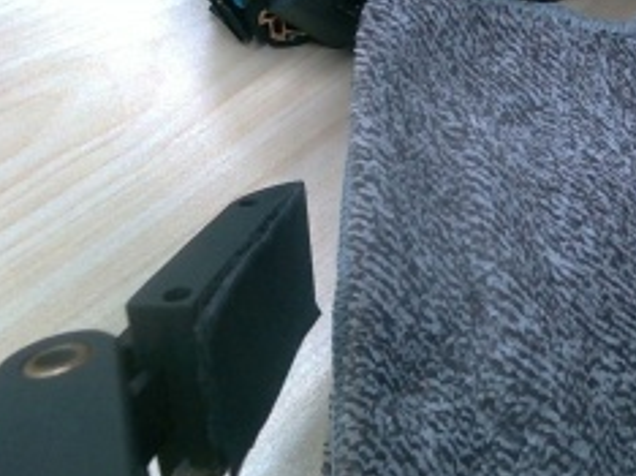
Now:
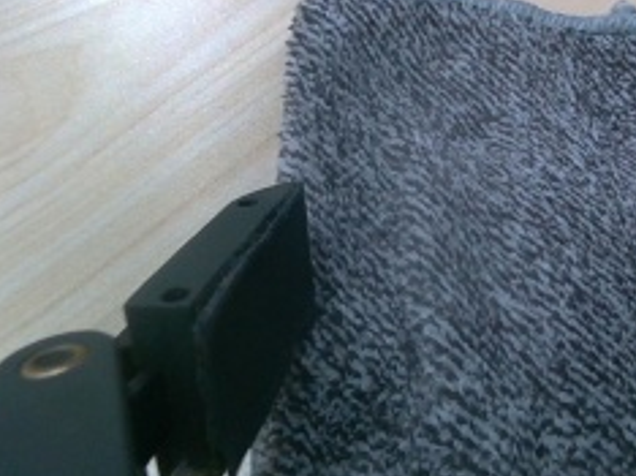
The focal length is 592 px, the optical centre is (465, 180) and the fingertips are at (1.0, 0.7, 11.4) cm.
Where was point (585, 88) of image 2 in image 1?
[618, 83]
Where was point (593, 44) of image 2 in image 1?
[625, 45]
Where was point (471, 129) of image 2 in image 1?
[518, 117]
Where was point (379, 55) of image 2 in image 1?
[436, 51]
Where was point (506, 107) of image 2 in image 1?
[549, 98]
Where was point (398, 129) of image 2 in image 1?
[455, 113]
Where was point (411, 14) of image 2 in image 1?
[464, 16]
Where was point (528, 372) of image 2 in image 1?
[578, 319]
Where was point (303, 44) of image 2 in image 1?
[372, 39]
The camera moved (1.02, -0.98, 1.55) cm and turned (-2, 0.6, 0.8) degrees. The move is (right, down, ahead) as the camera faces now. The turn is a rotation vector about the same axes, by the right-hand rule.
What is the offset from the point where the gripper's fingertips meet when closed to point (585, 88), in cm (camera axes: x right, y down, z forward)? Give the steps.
Match in image 1: (618, 83)
Lens distortion: small
Without the rotation = (618, 83) rotated by (2, -0.6, -0.8) degrees = (611, 60)
Shift in y = 60 - 88 = -28 px
Pixels from centre = 60 - 180 = -120 px
Depth = (focal length × move down - pixels from centre × move ahead) / shift = (592 × (-0.98) - (-120) × 1.55) / (-28) = (-580.16 - (-186)) / (-28) = -394.16 / (-28) = 14.1 cm
Right of the camera = (x - centre x) × depth / focal length = (585 - 465) × 14.1 / 592 = 2.9 cm
Down from the camera = (y - centre y) × depth / focal length = (88 - 180) × 14.1 / 592 = -2.2 cm
Offset = (right, down, depth) - fingertips = (2.9, -2.2, 14.1) - (1.0, 0.7, 11.4) = (1.9, -2.9, 2.7) cm
Between the fingers? no
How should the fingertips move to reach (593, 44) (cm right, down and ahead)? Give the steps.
Match in image 1: (625, 45)
Lens distortion: small
Without the rotation = (625, 45) rotated by (2, -0.6, -0.8) degrees = (618, 21)
Shift in x = 618 - 593 = 25 px
Pixels from centre = 618 - 465 = 153 px
Depth = (focal length × move right - pixels from centre × move ahead) / shift = (592 × 1.02 - 153 × 1.55) / 25 = (603.84 - 237.15) / 25 = 366.69 / 25 = 14.7 cm
Right of the camera = (x - centre x) × depth / focal length = (593 - 465) × 14.7 / 592 = 3.2 cm
Down from the camera = (y - centre y) × depth / focal length = (44 - 180) × 14.7 / 592 = -3.4 cm
Offset = (right, down, depth) - fingertips = (3.2, -3.4, 14.7) - (1.0, 0.7, 11.4) = (2.2, -4.1, 3.3) cm
Between the fingers? no
